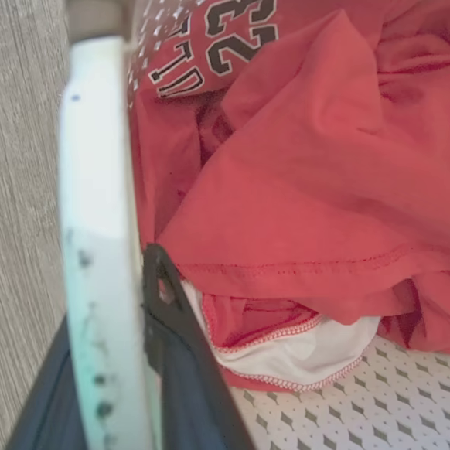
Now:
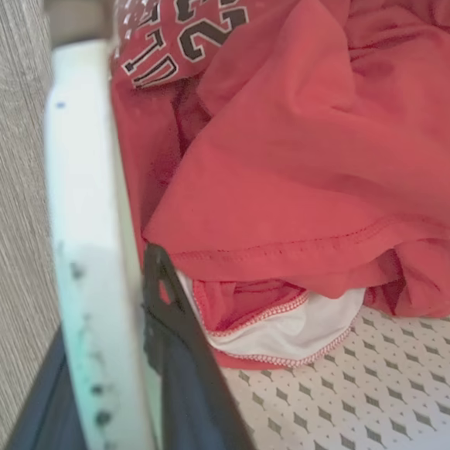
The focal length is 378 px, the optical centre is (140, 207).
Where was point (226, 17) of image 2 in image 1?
moved
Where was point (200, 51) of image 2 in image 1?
moved
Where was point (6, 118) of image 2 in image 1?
out of view
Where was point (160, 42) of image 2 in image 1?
moved
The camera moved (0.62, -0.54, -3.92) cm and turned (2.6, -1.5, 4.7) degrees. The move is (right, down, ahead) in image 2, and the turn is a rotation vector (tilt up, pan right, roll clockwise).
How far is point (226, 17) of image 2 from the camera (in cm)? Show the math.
Same point in image 1: it moved, so can't triangulate
Depth ≈ 14.9 cm
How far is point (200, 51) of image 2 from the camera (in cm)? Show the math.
Same point in image 1: it moved, so can't triangulate
Depth ≈ 16.0 cm
